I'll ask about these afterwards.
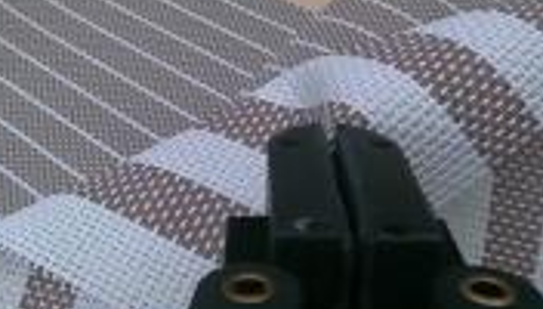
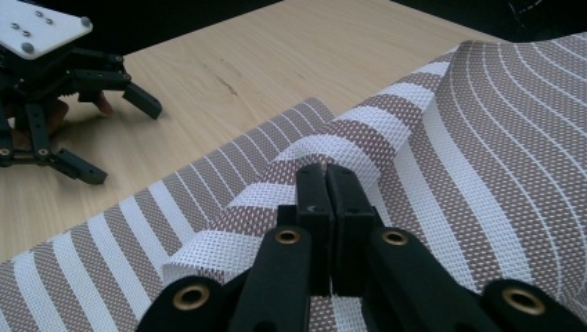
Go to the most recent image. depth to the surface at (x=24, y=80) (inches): 9.6
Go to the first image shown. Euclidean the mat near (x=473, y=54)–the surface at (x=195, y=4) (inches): 5.7
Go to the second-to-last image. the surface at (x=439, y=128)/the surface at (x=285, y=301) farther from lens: surface at (x=439, y=128)
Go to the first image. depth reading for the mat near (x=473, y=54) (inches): 5.2
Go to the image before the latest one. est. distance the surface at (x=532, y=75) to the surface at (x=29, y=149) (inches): 6.3
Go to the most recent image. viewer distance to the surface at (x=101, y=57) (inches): 11.8
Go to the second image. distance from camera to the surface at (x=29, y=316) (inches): 7.4
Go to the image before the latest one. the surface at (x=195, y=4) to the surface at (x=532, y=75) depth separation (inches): 4.9
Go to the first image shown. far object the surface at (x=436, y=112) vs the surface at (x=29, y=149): surface at (x=29, y=149)
